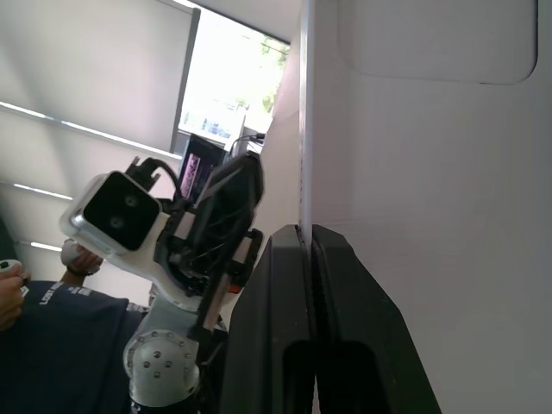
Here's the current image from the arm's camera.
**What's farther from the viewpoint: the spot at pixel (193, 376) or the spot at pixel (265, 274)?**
The spot at pixel (193, 376).

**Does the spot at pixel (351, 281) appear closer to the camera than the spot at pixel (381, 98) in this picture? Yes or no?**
Yes.

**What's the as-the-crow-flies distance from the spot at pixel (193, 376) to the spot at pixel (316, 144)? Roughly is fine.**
Roughly 24 cm.

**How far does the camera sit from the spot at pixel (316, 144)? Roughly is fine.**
Roughly 11 cm.

